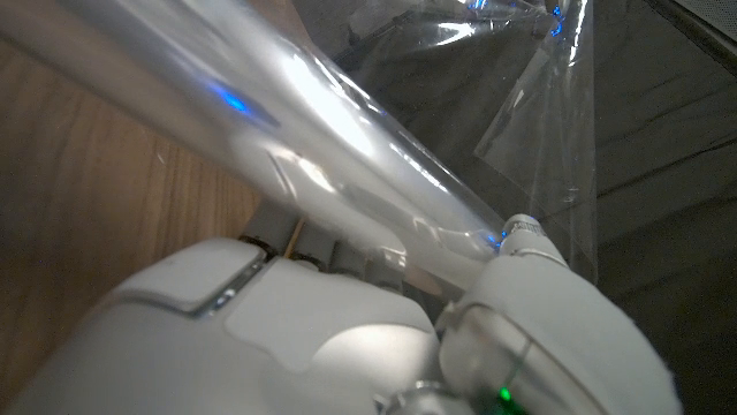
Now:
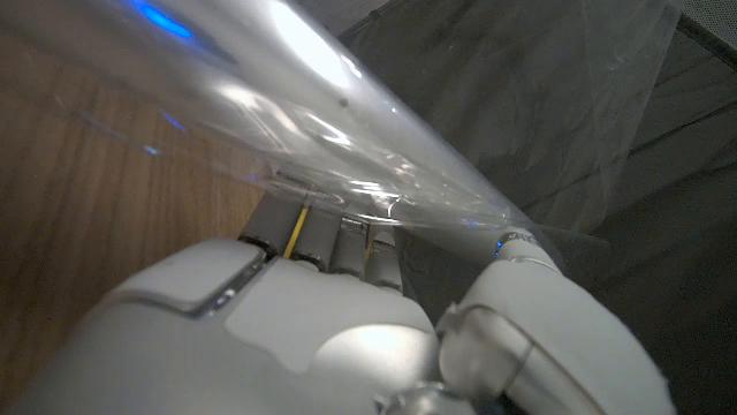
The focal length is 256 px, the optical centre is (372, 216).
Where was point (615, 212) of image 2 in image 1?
[625, 233]
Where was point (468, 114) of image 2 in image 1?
[485, 126]
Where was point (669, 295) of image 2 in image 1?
[672, 319]
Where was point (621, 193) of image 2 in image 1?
[633, 214]
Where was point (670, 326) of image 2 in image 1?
[670, 349]
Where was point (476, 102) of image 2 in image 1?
[494, 113]
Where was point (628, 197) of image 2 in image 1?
[639, 219]
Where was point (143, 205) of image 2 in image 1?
[212, 231]
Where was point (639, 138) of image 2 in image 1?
[657, 161]
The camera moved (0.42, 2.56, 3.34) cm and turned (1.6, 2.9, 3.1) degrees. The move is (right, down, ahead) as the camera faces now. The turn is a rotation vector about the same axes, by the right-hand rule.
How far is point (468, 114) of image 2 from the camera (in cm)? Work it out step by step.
Same point in image 1: (485, 126)
Lens distortion: small, but non-square pixels can throw off triangulation
Depth ≈ 65.0 cm
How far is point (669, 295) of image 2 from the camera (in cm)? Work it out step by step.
Same point in image 1: (672, 319)
Lens distortion: small, but non-square pixels can throw off triangulation
Depth ≈ 42.5 cm
